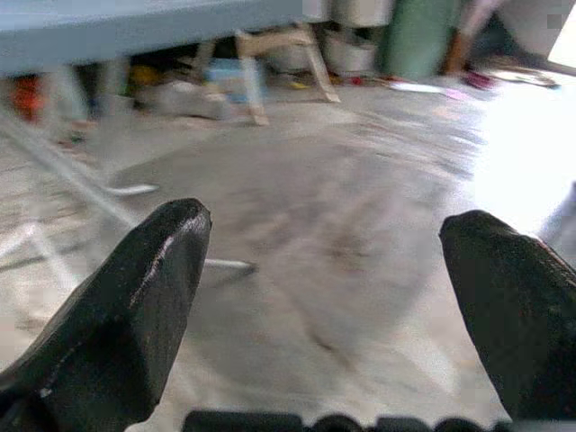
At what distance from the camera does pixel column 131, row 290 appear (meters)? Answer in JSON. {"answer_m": 0.061}
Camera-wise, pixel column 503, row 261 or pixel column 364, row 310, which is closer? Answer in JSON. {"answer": "pixel column 503, row 261"}
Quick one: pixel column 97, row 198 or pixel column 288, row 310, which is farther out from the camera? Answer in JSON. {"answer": "pixel column 288, row 310"}
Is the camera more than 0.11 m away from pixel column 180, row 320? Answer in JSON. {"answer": false}
